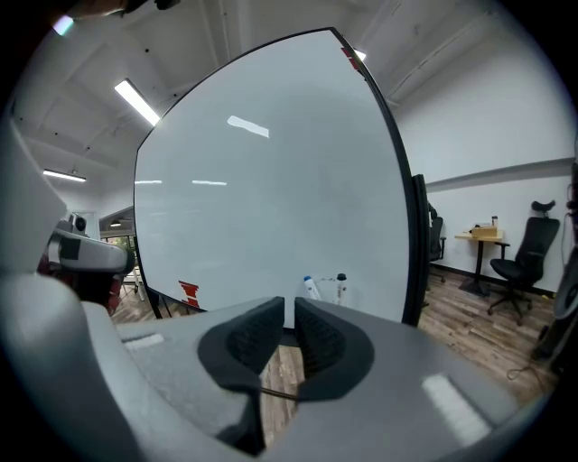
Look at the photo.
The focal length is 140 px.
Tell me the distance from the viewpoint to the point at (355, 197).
23.2 centimetres
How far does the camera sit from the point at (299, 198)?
26.2 centimetres
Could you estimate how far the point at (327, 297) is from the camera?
26.3 centimetres
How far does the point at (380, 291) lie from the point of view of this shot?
23.2 centimetres
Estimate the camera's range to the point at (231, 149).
29.9 centimetres
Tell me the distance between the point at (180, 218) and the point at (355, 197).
51.1 centimetres
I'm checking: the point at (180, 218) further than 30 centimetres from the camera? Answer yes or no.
yes
